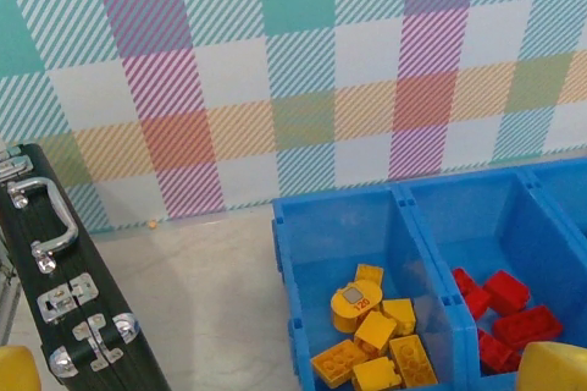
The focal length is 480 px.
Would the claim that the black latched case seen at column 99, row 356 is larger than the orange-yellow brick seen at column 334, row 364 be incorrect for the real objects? No.
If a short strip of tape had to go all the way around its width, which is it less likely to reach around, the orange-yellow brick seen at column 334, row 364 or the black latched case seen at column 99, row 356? The black latched case.
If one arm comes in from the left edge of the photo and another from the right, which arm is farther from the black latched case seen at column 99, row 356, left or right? Right.
